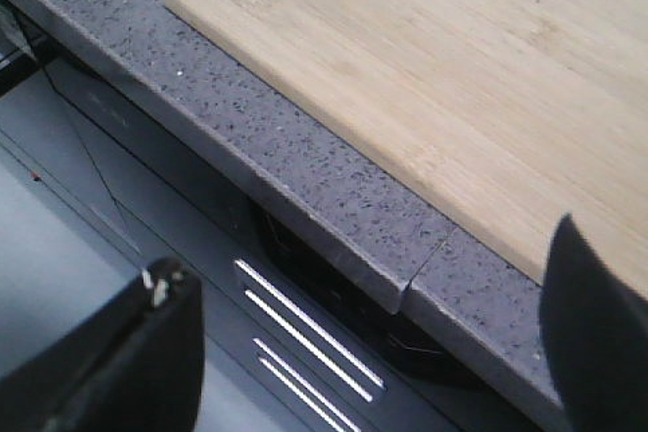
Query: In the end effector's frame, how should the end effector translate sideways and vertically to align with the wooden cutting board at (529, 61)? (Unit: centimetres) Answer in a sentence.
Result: To line the gripper up with the wooden cutting board at (529, 61) in its own frame, it should move 9.0 centimetres right and 2.5 centimetres down.
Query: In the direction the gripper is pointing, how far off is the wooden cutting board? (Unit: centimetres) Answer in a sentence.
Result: Along where the gripper points, the separation between its tips and the wooden cutting board is 25.1 centimetres.
